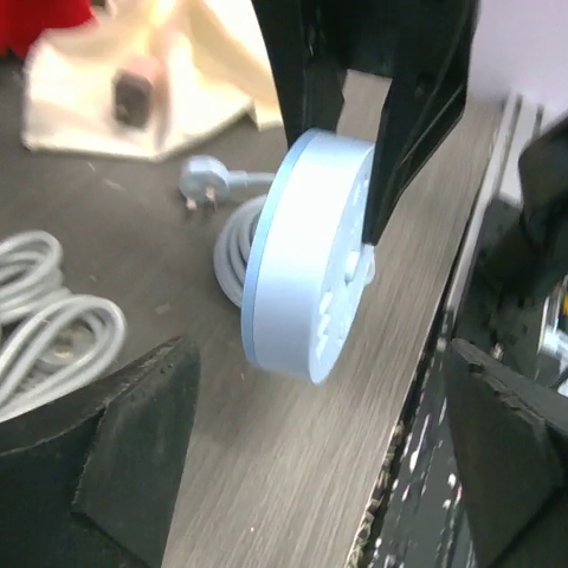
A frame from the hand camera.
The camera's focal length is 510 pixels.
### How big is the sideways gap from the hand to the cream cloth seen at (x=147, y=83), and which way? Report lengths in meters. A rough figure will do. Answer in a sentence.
The left-right offset of the cream cloth seen at (x=147, y=83) with respect to the end effector is 0.14 m left.

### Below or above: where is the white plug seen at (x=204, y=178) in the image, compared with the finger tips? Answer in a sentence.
In the image, the white plug seen at (x=204, y=178) is above the finger tips.

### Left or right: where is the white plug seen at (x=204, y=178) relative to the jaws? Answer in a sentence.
To grasp the white plug seen at (x=204, y=178), the jaws have to slide left.

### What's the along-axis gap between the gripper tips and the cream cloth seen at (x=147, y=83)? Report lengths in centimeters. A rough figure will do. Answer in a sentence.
To be level with the cream cloth seen at (x=147, y=83), the gripper must still advance 30 cm.

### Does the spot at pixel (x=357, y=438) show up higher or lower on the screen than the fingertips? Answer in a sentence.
In the frame, the spot at pixel (x=357, y=438) appears lower than the fingertips.

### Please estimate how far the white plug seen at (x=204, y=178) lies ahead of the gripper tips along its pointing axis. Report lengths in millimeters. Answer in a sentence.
Along the tool axis, the white plug seen at (x=204, y=178) sits beyond the tool tip by 242 mm.

